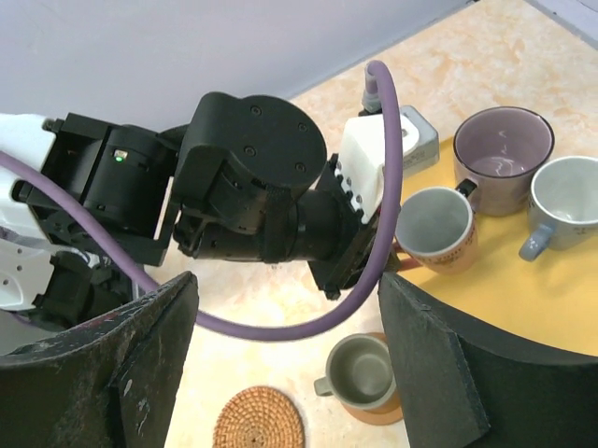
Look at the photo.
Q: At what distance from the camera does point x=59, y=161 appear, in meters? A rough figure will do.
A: Somewhere near 0.21 m.
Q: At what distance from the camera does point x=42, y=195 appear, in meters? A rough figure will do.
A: Somewhere near 0.20 m.
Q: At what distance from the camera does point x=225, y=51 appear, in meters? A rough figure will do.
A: Somewhere near 0.60 m.
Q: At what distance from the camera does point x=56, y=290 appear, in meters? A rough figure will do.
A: Somewhere near 0.42 m.
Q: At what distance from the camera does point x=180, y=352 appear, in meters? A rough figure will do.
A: Somewhere near 0.12 m.
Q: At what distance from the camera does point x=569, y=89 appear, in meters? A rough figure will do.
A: Somewhere near 0.46 m.
